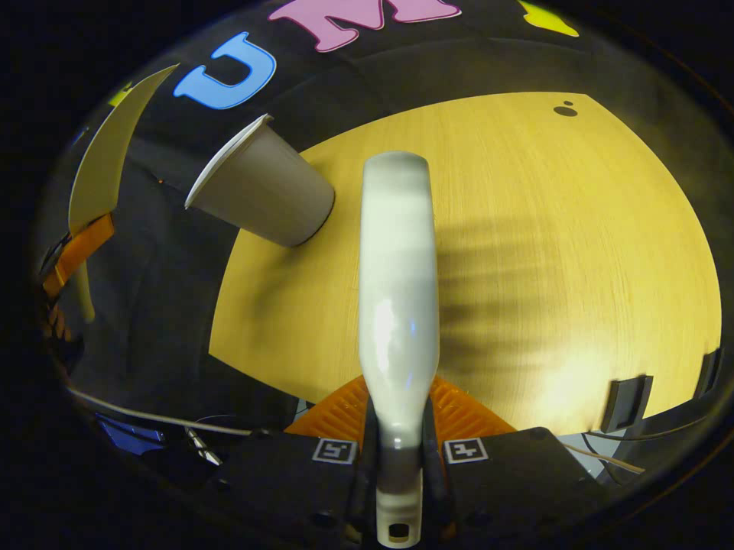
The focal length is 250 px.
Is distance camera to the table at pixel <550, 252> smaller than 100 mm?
No
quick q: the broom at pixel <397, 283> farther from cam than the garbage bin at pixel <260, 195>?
No
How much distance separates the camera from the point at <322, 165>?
58.0 cm
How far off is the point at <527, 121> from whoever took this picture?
30.8 cm
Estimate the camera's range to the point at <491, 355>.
23.5 cm
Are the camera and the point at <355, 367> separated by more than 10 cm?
Yes
